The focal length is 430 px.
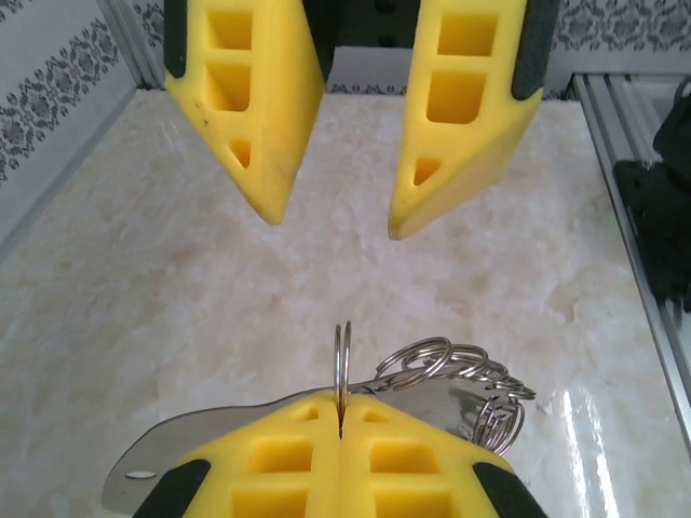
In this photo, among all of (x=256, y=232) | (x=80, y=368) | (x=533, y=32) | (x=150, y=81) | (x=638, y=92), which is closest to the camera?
(x=533, y=32)

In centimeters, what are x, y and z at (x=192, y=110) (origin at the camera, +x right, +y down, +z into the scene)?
(-3.3, -3.4, 9.5)

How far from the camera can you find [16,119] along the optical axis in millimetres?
551

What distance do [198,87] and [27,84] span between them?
25.04 inches

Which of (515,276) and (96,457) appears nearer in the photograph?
(96,457)

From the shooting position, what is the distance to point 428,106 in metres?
0.086

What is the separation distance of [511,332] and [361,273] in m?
0.158

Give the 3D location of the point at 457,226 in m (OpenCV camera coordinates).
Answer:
(0.135, -0.041, 0.481)

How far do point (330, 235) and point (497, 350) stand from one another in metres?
0.214

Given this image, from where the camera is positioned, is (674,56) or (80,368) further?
(674,56)

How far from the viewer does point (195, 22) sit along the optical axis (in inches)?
3.63

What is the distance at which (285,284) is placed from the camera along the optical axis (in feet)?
1.478

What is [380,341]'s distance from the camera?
0.402 metres

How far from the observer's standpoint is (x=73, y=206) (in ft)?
1.813

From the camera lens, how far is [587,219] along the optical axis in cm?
47.2

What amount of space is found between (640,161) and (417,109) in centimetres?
55.9

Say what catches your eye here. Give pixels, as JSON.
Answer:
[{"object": "flat silver plate", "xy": [178, 448]}]

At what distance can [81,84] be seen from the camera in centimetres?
64.6
